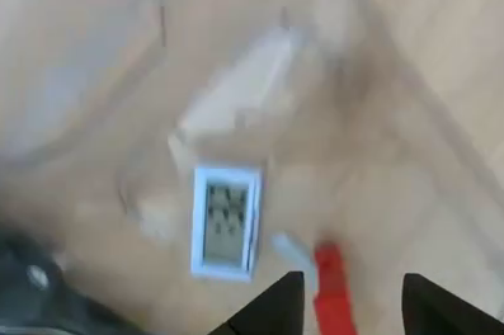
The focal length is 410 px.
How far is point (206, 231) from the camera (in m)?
0.23
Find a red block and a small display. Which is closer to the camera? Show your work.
Red block: pixel (333, 320), depth ≈ 19.0 cm
Small display: pixel (224, 222), depth ≈ 22.5 cm
Compare the depths: 19.0 < 22.5
Closer: red block
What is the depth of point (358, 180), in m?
0.23
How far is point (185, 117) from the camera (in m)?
0.22
